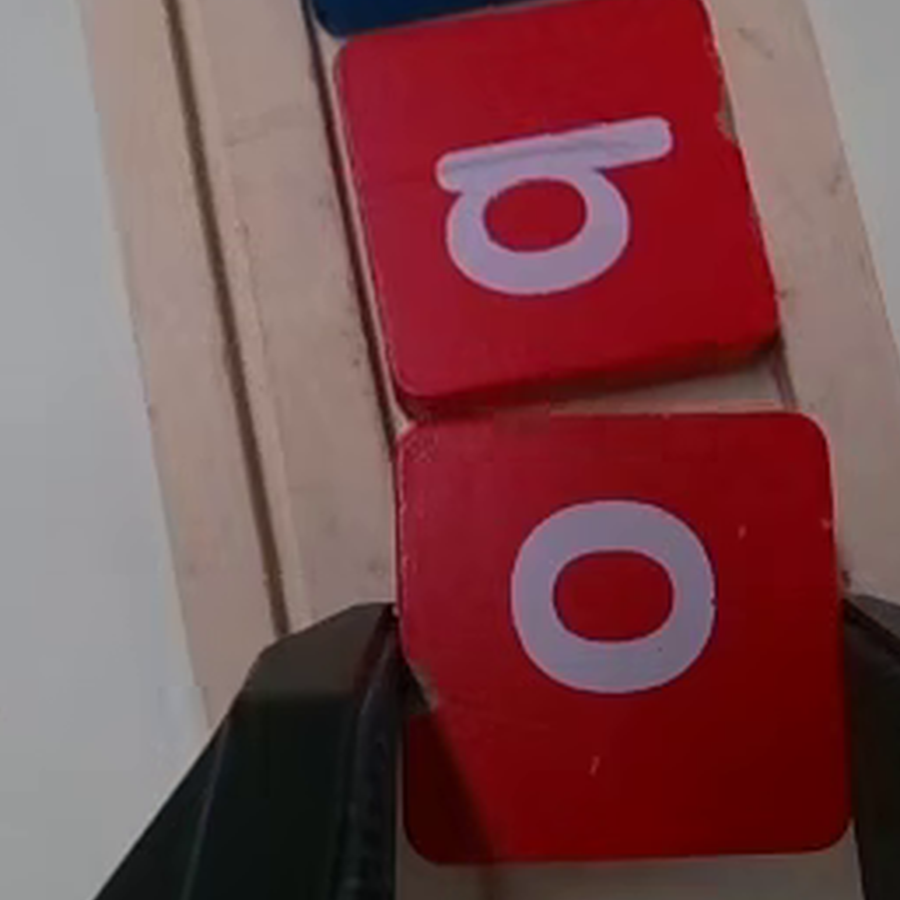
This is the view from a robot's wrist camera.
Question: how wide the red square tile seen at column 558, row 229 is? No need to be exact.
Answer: Approx. 3 centimeters.

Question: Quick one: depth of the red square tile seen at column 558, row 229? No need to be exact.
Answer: Approx. 12 centimeters.

